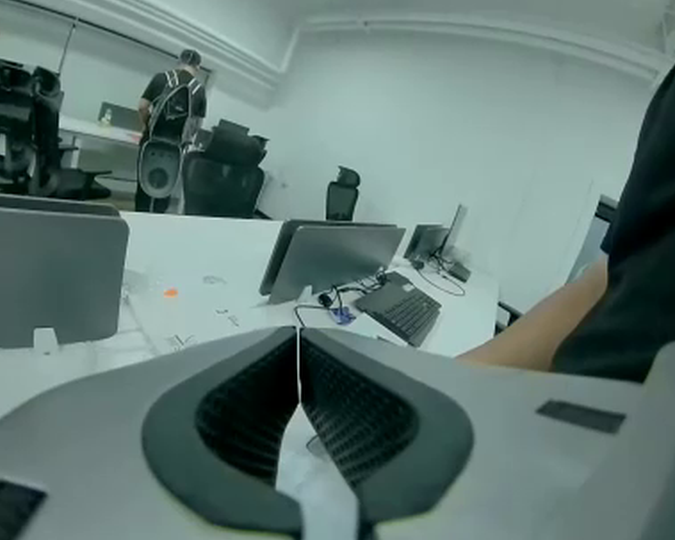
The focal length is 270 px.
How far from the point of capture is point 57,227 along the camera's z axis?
0.24 m

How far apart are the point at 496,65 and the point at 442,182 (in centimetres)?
133.3

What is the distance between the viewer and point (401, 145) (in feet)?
8.73

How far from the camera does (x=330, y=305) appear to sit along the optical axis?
35.02 inches

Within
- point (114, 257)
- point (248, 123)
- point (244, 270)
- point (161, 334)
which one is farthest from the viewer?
point (248, 123)

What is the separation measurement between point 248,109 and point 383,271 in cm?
344.8

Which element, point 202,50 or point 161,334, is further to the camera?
point 202,50

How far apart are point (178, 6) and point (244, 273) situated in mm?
3323

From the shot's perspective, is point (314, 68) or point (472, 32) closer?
point (472, 32)

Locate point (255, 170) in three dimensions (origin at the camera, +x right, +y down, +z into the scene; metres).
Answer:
(-0.464, -0.558, 1.402)

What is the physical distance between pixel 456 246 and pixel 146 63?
13.263ft

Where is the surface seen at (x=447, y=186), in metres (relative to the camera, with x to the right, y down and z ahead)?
(1.103, -0.775, 2.499)

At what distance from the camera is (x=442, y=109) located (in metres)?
2.37

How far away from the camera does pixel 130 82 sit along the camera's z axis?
2058mm

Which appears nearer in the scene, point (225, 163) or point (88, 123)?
point (225, 163)

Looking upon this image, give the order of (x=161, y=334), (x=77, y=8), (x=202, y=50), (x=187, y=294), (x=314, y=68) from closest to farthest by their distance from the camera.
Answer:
(x=161, y=334) < (x=187, y=294) < (x=77, y=8) < (x=202, y=50) < (x=314, y=68)

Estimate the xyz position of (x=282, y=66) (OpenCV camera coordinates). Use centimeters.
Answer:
(-69.1, -270.3, 287.3)

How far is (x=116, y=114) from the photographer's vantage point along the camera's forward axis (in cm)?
200.3

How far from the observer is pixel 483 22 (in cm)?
163.9

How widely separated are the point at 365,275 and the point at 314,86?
3162 millimetres

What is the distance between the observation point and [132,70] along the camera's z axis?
6.519 feet

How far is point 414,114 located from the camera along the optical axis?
253.0 centimetres

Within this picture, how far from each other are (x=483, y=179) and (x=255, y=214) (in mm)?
3020
